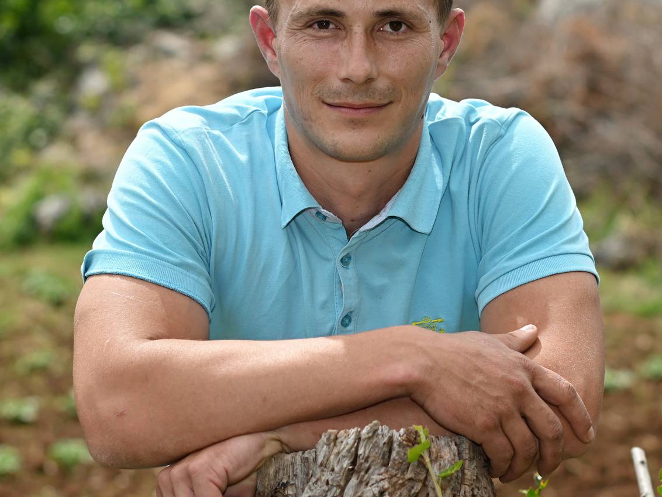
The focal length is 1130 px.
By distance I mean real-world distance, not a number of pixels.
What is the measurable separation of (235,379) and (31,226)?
7711mm

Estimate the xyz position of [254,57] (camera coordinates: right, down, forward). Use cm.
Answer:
(-70, -174, 1022)

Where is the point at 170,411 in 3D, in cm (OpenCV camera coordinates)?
(-25, 26, 178)

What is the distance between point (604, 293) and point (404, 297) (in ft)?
16.3

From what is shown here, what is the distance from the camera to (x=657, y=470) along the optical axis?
5.05 m

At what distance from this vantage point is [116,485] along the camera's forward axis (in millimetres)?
4917

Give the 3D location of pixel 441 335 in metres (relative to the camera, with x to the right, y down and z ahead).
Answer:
(0.17, 0.14, 1.78)

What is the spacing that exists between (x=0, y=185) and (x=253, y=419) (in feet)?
31.6

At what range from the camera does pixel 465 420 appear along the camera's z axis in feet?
5.73

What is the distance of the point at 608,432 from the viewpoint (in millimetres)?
5265

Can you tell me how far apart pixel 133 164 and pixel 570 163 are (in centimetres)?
643

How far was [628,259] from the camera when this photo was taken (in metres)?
7.20

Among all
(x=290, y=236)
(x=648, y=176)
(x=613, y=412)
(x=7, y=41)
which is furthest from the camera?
(x=7, y=41)

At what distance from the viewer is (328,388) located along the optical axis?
1.75m

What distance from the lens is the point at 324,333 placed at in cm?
211

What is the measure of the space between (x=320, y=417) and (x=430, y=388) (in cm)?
18

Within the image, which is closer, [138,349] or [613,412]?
[138,349]

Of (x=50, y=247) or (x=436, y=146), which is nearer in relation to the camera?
(x=436, y=146)

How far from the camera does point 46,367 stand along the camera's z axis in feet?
20.4

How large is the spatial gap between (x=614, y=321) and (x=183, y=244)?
486cm

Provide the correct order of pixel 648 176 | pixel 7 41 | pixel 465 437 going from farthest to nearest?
pixel 7 41 → pixel 648 176 → pixel 465 437

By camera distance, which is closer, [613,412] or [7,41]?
[613,412]

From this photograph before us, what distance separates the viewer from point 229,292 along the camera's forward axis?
2.12m
